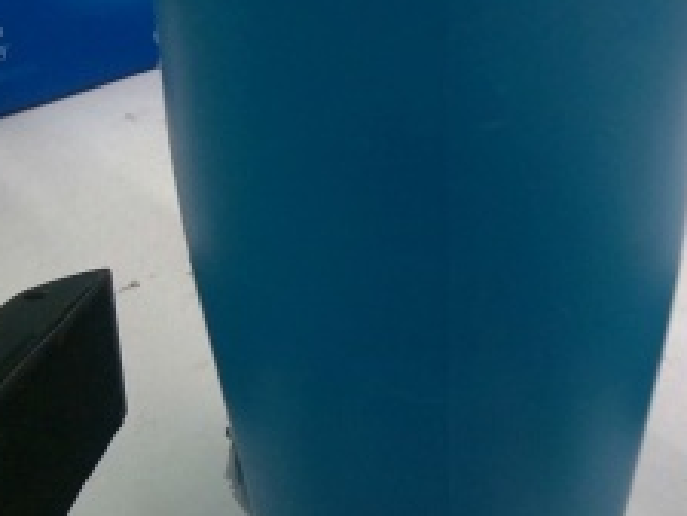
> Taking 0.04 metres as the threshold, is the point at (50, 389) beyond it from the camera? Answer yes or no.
Yes
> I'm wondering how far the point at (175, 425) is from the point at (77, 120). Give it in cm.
Approximately 21.5 centimetres
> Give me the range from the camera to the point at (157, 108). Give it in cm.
Approximately 32.6 centimetres
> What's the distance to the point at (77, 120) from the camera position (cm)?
Approximately 32.2 centimetres
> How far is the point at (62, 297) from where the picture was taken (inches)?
Approximately 3.3 inches
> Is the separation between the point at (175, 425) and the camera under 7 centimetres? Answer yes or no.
No
